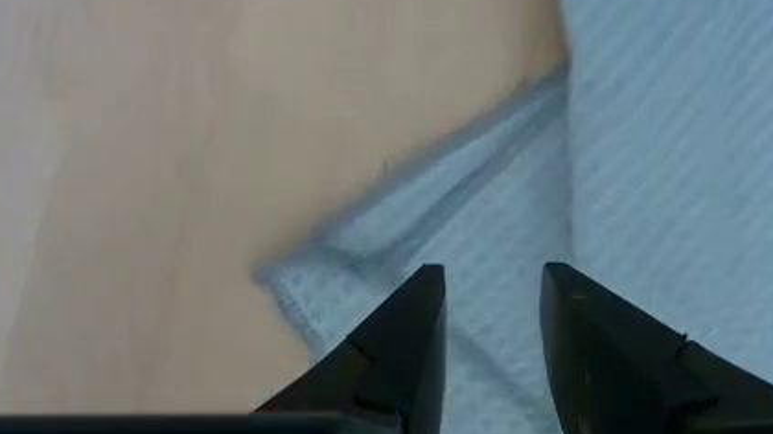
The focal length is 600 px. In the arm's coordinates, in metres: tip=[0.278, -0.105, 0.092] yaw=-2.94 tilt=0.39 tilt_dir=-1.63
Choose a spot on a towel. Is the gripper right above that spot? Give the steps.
Towel: pixel (702, 166)
Where the gripper would land: (434, 257)
Gap right in the picture ≈ 0.089 m
Gap up in the picture ≈ 0.029 m
Picture right, in the arm's axes = (cos(yaw), sin(yaw)) = (cos(-2.94), sin(-2.94)) = (-0.980, -0.200)
Picture up, in the arm's axes = (-sin(yaw), cos(yaw)) = (0.200, -0.980)
Move = gap right × picture right + gap up × picture up = 0.089 × (-0.980, -0.200) + 0.029 × (0.200, -0.980) = (-0.081, -0.046) m
New position = tip + move = (0.278, -0.105) + (-0.081, -0.046) = (0.197, -0.151) m
Length of the move = √((-0.081)² + (-0.046)²) = 0.093 m
Lined up (within 0.02 m)? 0.093 ≥ 0.02, so no
